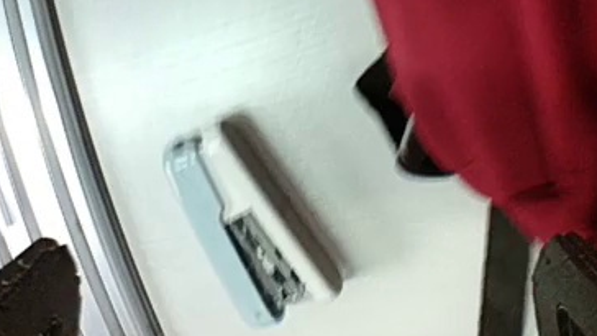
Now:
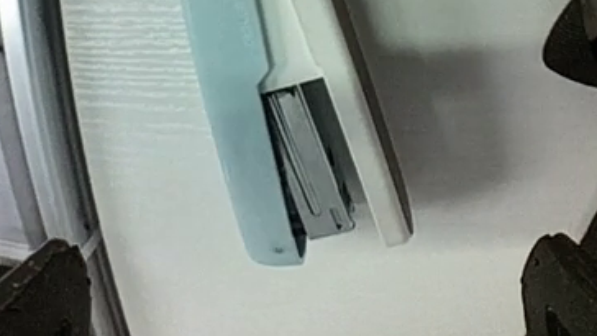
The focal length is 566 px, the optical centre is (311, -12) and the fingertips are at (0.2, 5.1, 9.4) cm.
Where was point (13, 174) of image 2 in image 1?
[101, 304]
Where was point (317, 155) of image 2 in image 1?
[269, 255]
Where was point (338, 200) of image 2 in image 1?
[289, 279]
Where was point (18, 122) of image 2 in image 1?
[99, 271]
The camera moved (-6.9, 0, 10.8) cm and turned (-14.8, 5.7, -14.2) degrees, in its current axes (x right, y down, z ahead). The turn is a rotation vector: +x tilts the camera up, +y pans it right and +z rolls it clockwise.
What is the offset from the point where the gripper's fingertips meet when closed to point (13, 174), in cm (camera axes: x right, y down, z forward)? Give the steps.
Same point in image 1: (101, 304)
Lens distortion: too large to triangulate
Estimated depth ≈ 17.7 cm
Right of the camera ≈ -10.7 cm
Down from the camera ≈ 6.7 cm
Offset = (right, down, depth) − fingertips = (-10.7, 6.7, 17.7) − (0.2, 5.1, 9.4) = (-10.9, 1.6, 8.3) cm
Between the fingers? no
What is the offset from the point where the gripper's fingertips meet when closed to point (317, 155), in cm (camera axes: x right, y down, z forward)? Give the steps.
Same point in image 1: (269, 255)
Lens distortion: too large to triangulate
Estimated depth ≈ 14.9 cm
Right of the camera = (x − centre x) × depth ÷ focal length = (317 − 311) × 14.9 ÷ 566 = 0.2 cm
Down from the camera = (y − centre y) × depth ÷ focal length = (155 − (-12)) × 14.9 ÷ 566 = 4.4 cm
Offset = (right, down, depth) − fingertips = (0.2, 4.4, 14.9) − (0.2, 5.1, 9.4) = (0.0, -0.7, 5.5) cm
Between the fingers? no
